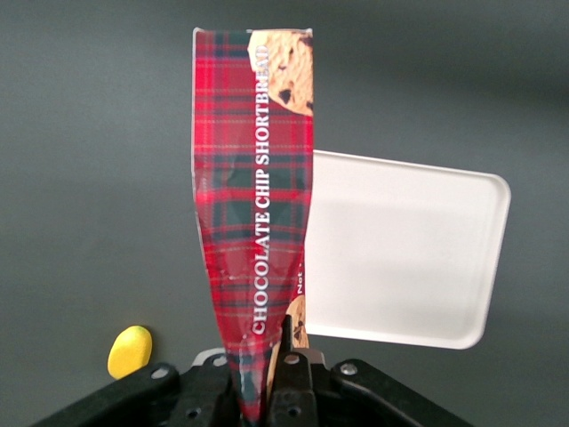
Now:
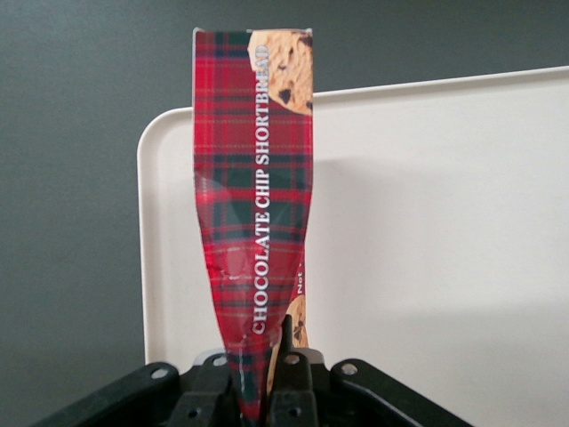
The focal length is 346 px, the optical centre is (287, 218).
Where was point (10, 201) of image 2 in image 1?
[161, 178]
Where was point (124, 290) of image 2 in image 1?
hidden
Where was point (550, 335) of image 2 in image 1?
[427, 302]
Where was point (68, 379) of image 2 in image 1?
[184, 282]
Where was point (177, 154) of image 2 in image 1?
hidden
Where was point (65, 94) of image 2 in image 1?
hidden
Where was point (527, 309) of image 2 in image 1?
[421, 289]
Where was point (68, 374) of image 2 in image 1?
[184, 280]
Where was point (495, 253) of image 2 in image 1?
[415, 261]
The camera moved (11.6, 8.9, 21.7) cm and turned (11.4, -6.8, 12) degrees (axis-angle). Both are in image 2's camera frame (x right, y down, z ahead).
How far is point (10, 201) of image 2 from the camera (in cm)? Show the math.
Match in image 1: (161, 178)
Lens distortion: small
With the camera's turn undone = (161, 178) rotated by (-11.4, 6.8, -12) degrees = (207, 269)
Disparity in x = 207 - 10 = 197 px
Pixels from centre = 207 - 287 = -80 px
Depth = (focal length * move right - pixels from centre * move ahead) / disparity = (346 * 11.6 - (-80) * 21.7) / 197 = (4013.6 - (-1736)) / 197 = 5749.6 / 197 = 29.2 cm
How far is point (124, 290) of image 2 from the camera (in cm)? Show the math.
Match in image 1: hidden, so can't triangulate
Estimated depth ~ 27.8 cm
